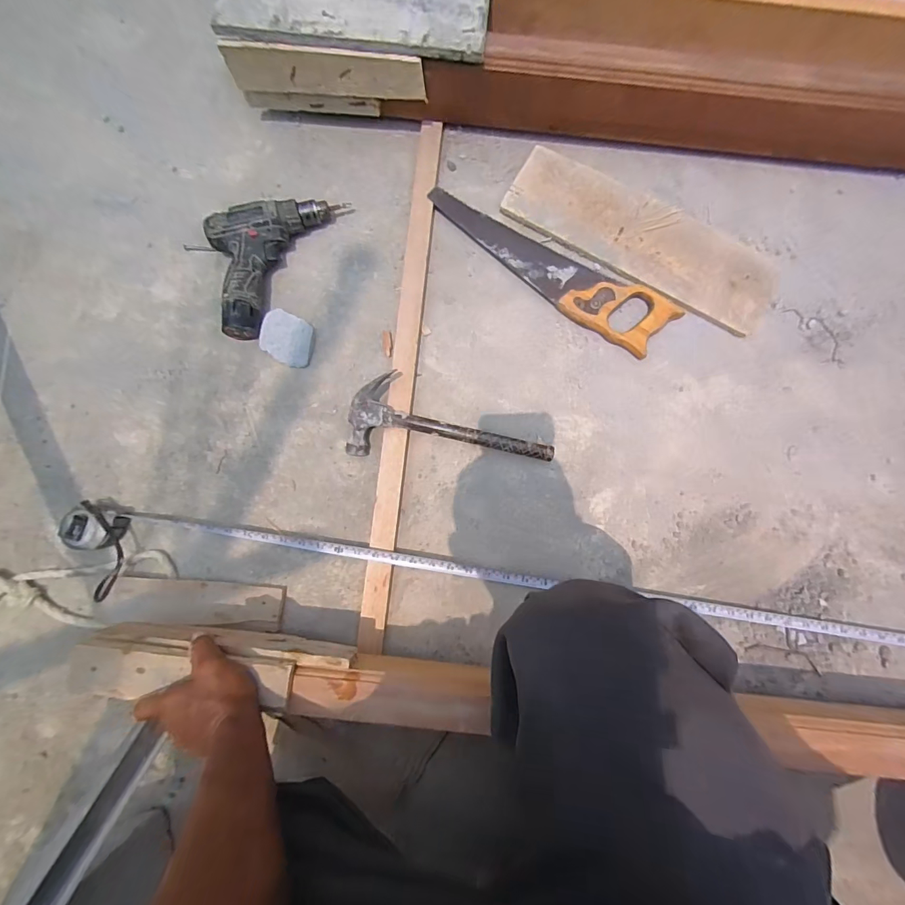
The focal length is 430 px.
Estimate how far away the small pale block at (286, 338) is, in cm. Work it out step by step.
Endpoints: (260, 326), (313, 350)
Real size: about 8.4 cm
Size in pixels = sqrt((313 - 260)^2 + (350 - 326)^2) = 58 px
Depth = focal length * real size / size in pixels = 430 * 8.4 / 58 = 62.3 cm
